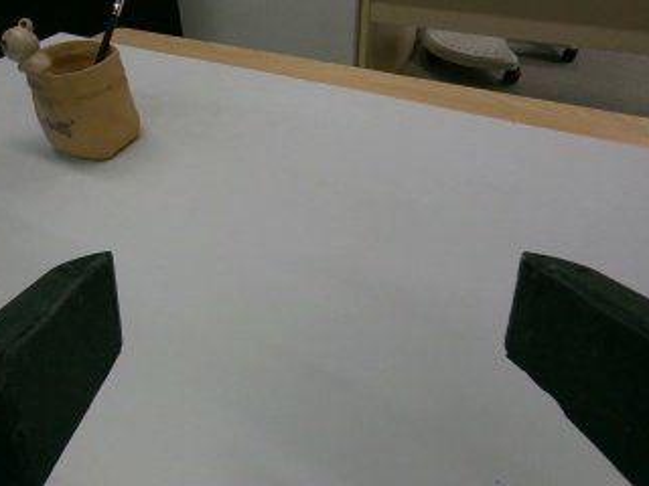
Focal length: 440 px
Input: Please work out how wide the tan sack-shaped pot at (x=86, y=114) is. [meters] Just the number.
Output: 0.078
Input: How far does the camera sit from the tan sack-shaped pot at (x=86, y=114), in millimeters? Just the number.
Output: 346
